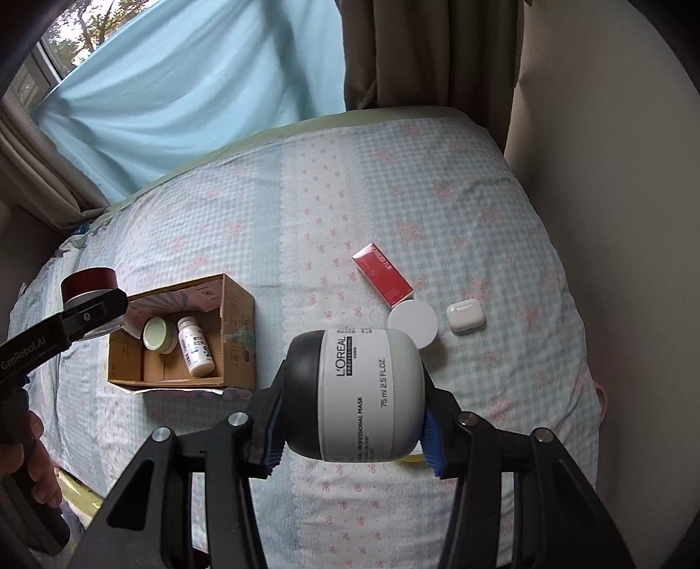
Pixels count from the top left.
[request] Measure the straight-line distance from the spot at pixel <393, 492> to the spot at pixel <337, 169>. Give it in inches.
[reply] 24.0in
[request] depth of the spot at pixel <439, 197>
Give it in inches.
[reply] 18.4in
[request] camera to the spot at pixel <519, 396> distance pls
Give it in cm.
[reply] 32.5cm
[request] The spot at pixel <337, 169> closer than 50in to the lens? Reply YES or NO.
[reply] YES
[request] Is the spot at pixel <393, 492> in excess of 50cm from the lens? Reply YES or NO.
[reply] NO
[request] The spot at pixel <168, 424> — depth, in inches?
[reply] 15.7in
